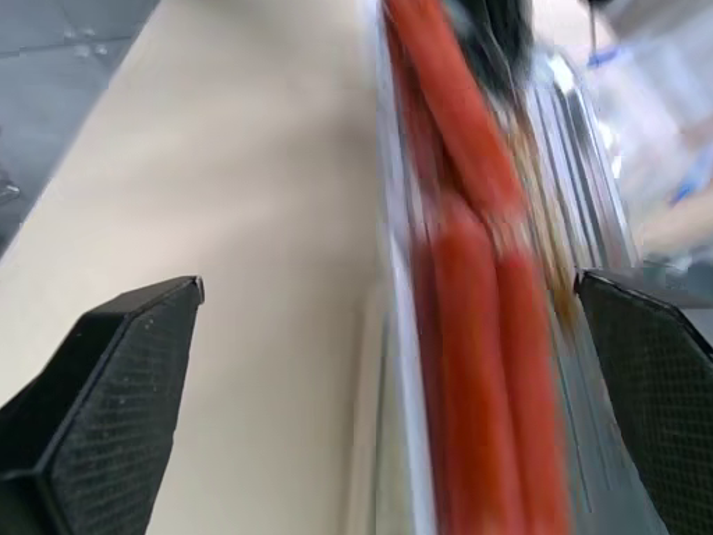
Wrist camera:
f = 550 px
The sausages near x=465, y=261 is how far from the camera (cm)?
14.2 centimetres

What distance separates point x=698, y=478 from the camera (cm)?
6.7 centimetres

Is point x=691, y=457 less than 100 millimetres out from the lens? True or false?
True

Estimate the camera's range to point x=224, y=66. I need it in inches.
11.1 inches

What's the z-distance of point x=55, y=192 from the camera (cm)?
19.8 centimetres

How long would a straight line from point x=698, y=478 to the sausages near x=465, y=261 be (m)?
0.081 metres

